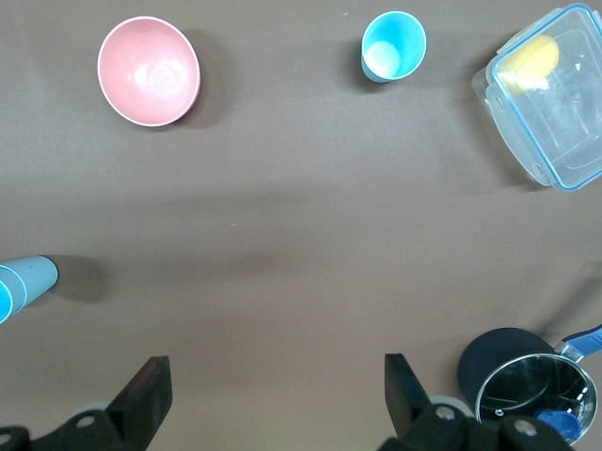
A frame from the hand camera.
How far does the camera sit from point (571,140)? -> Approximately 0.465 m.
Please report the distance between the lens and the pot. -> Approximately 0.506 m.
